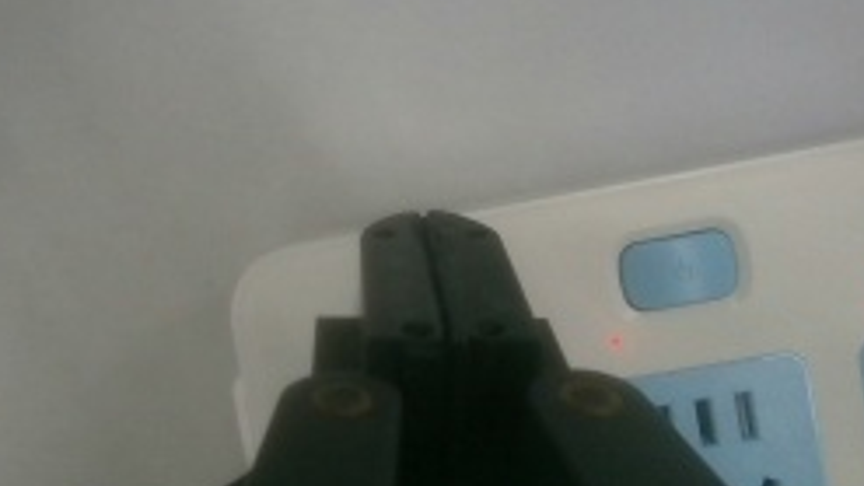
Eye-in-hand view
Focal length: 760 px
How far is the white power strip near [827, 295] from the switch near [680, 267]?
about 23 mm
